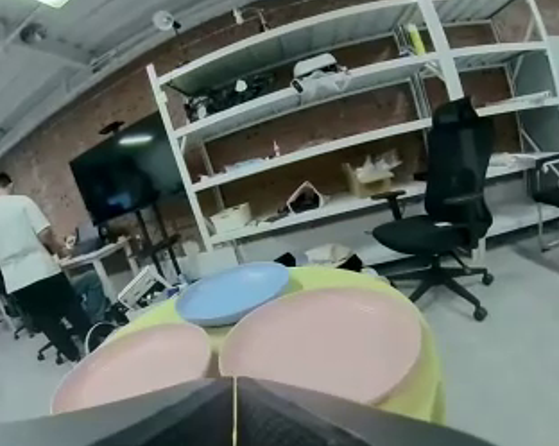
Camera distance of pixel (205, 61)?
1.72 meters
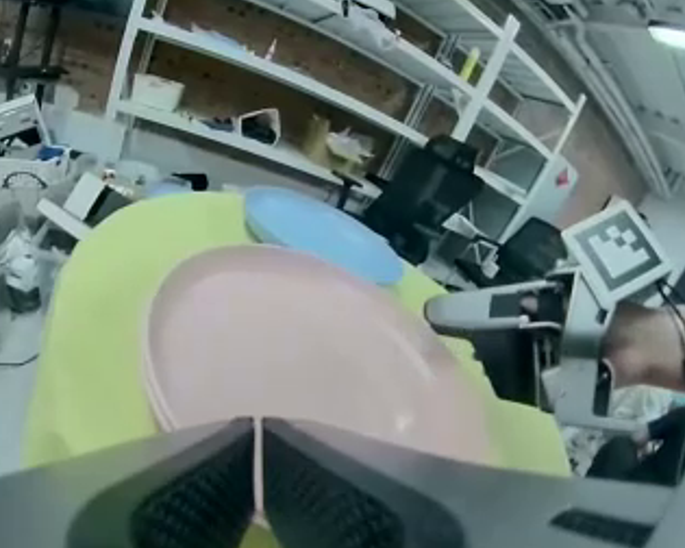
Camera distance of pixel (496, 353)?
0.28 meters
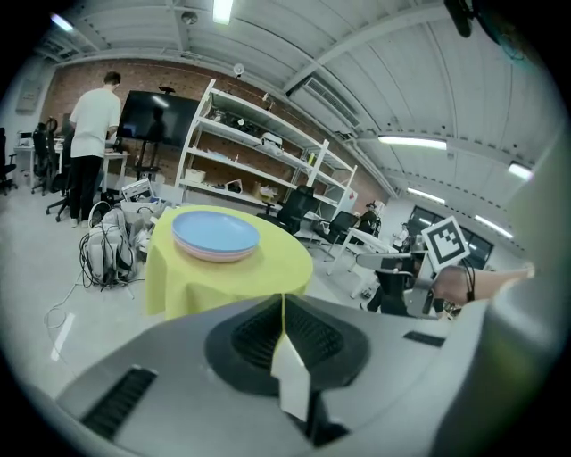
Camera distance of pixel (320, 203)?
3.29 meters
